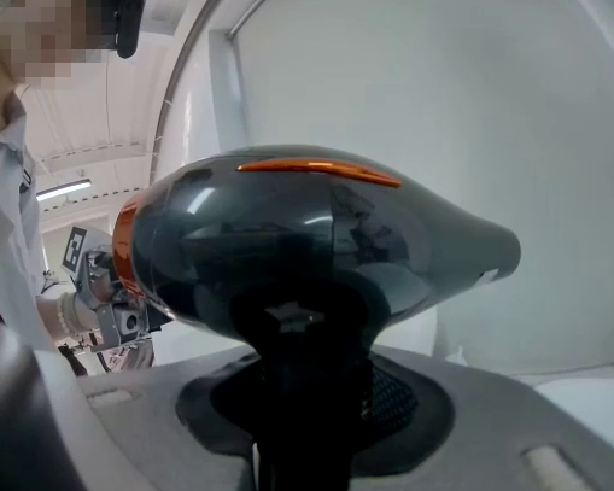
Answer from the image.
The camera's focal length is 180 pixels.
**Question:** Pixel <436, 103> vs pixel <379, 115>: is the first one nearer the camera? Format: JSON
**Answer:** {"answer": true}

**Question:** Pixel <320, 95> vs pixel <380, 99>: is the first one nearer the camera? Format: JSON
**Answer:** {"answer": false}

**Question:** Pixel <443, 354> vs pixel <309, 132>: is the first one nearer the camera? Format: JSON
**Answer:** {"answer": true}

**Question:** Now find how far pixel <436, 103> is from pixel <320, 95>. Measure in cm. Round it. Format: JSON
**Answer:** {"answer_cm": 42}

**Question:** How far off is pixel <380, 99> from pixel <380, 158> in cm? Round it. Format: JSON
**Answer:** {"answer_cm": 20}

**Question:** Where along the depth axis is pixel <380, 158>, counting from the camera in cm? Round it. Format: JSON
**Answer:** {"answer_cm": 54}

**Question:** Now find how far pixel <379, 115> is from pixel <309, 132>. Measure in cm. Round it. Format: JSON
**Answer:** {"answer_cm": 29}

